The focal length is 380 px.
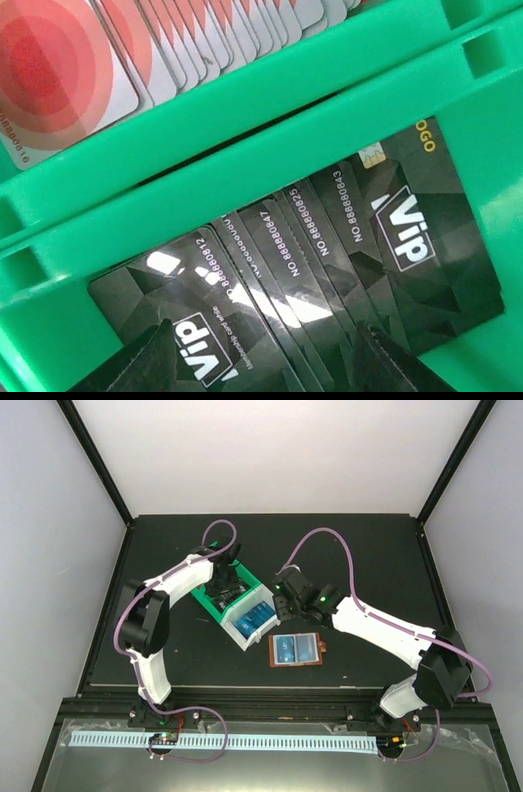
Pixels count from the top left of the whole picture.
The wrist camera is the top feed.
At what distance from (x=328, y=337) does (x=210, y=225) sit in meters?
0.061

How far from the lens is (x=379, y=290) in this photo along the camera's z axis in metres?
0.141

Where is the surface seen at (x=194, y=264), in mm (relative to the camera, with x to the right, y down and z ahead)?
(-24, 24, 134)

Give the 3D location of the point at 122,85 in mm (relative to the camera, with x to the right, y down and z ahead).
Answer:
(-44, -36, 124)

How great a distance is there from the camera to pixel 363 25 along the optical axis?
65 millimetres

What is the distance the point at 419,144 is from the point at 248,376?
0.106 meters

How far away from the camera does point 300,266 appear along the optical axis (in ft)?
0.449

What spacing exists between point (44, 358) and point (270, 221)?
0.080 m

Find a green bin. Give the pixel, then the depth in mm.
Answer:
(243,142), 65 mm

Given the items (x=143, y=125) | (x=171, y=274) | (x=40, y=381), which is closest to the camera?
(x=143, y=125)

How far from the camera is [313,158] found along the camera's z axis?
0.065m

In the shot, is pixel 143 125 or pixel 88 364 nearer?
pixel 143 125

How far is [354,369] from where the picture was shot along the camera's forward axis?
92 millimetres

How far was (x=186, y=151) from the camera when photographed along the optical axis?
0.065m

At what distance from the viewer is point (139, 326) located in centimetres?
14.0

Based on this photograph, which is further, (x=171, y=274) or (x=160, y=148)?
(x=171, y=274)

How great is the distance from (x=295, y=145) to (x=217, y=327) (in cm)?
9.6

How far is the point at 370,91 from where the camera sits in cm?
6.5
